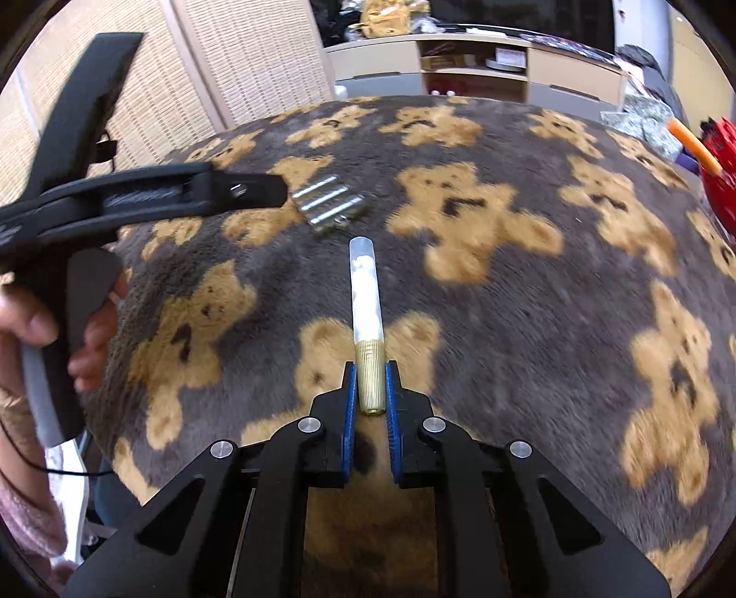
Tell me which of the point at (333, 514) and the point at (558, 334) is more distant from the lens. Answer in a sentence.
Given the point at (333, 514) and the point at (558, 334), the farther one from the lens is the point at (558, 334).
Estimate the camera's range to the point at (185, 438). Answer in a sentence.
The point at (185, 438) has a depth from the camera of 12.1 cm.
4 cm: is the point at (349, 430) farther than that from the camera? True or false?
True.
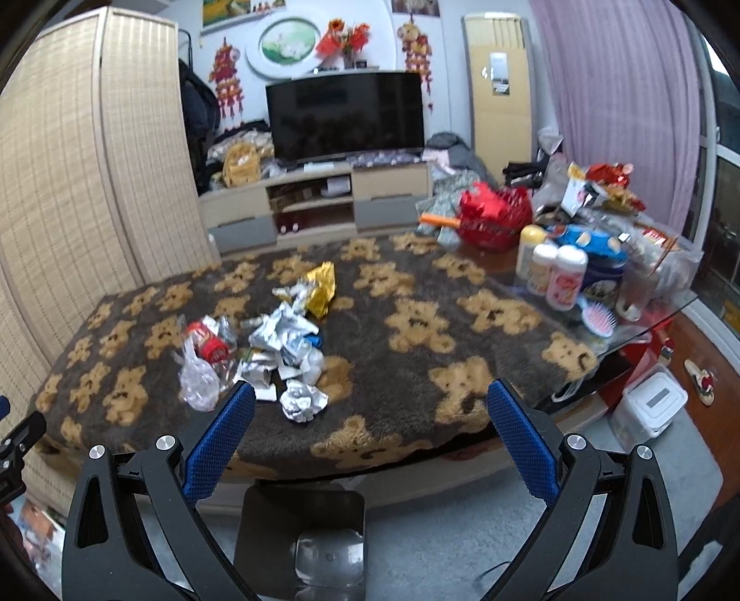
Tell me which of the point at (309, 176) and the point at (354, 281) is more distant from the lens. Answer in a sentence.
Given the point at (309, 176) and the point at (354, 281), the farther one from the lens is the point at (309, 176).
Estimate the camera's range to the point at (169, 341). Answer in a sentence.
The point at (169, 341) has a depth from the camera of 42.5 cm.
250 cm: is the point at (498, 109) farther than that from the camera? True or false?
False.
